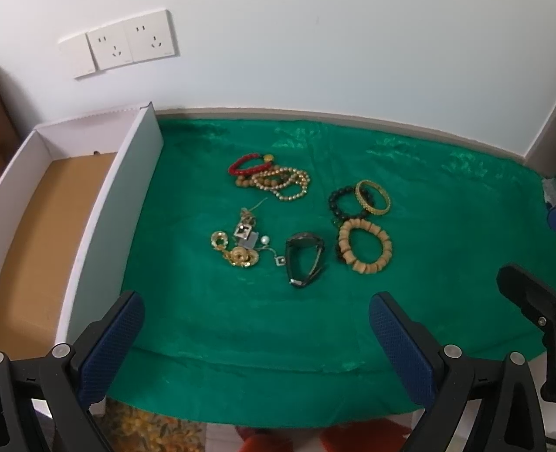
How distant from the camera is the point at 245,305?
12.87 inches

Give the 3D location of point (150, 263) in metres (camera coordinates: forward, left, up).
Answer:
(0.348, 0.179, -0.054)

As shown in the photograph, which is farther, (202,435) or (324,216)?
(202,435)

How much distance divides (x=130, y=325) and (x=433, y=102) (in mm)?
581

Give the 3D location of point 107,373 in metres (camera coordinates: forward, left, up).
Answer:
(0.066, 0.054, -0.049)

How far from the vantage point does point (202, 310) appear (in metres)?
0.318

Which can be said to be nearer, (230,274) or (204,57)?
(230,274)

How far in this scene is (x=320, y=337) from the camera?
31.0 cm

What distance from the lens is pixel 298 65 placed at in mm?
403

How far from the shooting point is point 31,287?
298mm

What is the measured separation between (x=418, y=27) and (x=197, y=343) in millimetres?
584

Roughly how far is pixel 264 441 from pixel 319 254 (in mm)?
697

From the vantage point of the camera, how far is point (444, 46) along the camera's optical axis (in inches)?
13.14

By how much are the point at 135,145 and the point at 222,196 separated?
0.162 metres

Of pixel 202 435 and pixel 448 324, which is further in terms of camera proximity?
pixel 202 435

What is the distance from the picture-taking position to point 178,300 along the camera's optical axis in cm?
32.3

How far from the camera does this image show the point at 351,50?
372 millimetres

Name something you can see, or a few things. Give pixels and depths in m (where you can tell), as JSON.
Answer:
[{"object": "red bead bracelet", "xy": [248, 164]}, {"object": "gold bangle", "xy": [373, 197]}, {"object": "white open box", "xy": [114, 207], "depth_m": 0.308}, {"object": "black bead bracelet", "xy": [340, 203]}, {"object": "pearl strand", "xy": [284, 183]}, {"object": "wooden bead bracelet", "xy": [364, 245]}]
